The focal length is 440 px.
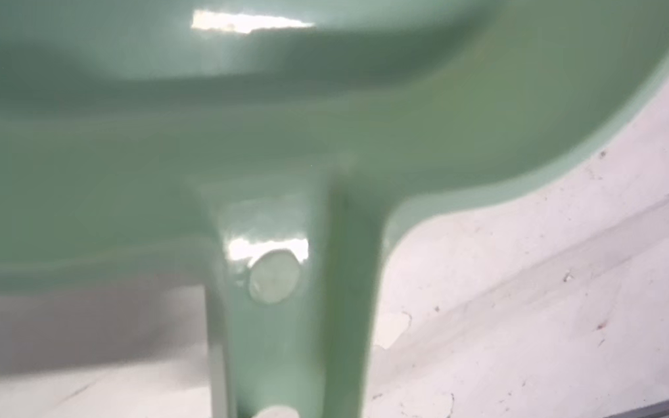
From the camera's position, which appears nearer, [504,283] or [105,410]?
[105,410]

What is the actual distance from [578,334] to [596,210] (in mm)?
60

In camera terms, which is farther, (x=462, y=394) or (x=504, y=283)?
(x=462, y=394)

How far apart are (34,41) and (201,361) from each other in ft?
0.267

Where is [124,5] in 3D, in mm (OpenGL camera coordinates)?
(-32, 29, -62)

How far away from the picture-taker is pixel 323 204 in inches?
3.08

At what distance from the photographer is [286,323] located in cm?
8.5

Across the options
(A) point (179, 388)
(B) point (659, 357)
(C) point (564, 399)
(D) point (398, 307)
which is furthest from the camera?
(B) point (659, 357)

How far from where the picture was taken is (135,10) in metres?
0.063

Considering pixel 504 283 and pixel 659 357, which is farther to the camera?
pixel 659 357

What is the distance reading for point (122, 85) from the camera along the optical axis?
67 millimetres

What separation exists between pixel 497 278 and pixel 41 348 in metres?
0.131

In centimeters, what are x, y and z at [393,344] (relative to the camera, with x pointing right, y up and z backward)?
(1.6, -3.9, -14.5)

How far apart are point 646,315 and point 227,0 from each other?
21.4 cm

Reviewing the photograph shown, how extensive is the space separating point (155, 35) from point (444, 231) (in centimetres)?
9.1

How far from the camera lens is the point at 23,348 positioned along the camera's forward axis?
3.31 inches

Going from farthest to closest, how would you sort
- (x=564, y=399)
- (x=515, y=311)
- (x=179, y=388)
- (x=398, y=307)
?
(x=564, y=399) → (x=515, y=311) → (x=398, y=307) → (x=179, y=388)

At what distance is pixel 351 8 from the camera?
0.079m

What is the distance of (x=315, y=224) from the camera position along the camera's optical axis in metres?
0.079

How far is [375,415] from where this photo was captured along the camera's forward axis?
0.161 m

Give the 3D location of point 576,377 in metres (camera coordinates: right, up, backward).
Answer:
(0.098, -0.067, -0.217)

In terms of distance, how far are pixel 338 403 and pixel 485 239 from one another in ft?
0.225

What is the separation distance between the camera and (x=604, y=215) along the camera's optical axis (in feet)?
0.535
